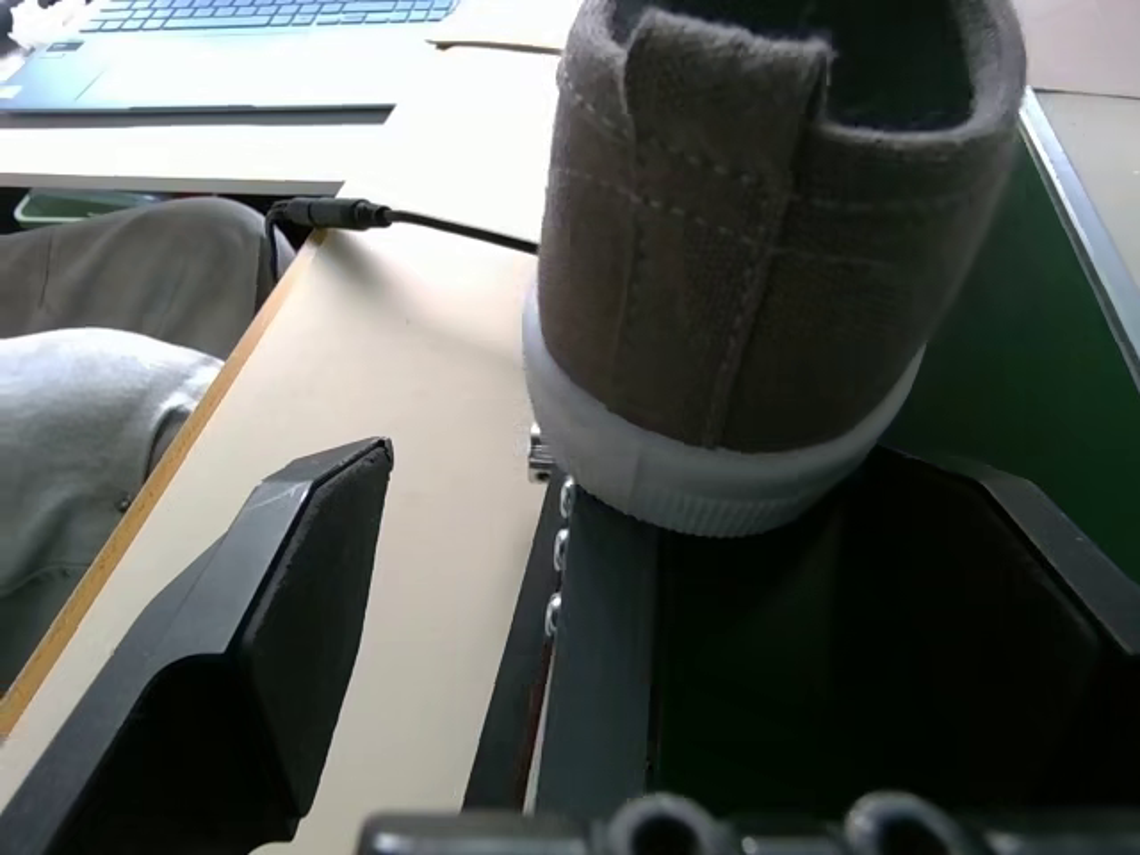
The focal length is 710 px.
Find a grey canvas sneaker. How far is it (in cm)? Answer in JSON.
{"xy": [777, 170], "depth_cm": 5.3}
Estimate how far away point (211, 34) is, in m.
0.477
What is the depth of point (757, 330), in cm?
6.0
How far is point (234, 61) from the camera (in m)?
0.455
